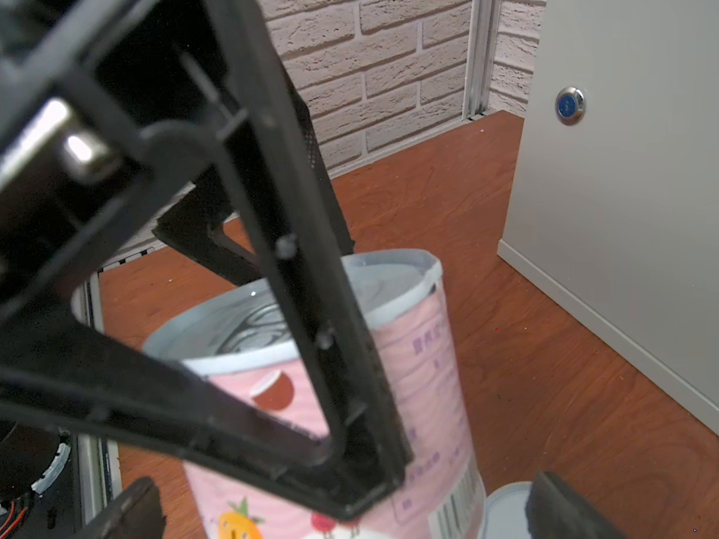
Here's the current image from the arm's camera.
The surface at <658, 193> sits 28.2 centimeters from the camera.
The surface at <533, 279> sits 42.3 centimeters from the camera.
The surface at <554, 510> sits 8.6 centimeters from the camera.
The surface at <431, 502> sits 7.9 centimeters from the camera.
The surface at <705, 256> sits 27.0 centimeters from the camera.
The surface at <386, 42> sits 63.7 centimeters from the camera.
